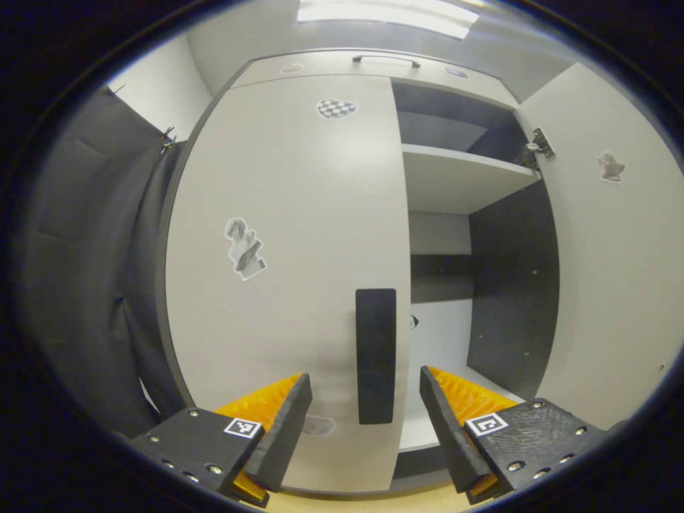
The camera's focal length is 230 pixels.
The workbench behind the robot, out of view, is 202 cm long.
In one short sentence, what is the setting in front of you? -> I'm facing a pale cabinet indoors, with dark fabric hanging to its left.
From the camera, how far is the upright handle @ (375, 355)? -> 15.9 centimeters.
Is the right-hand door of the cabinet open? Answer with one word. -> Yes
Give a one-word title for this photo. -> Cupboard
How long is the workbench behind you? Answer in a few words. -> 202 cm long
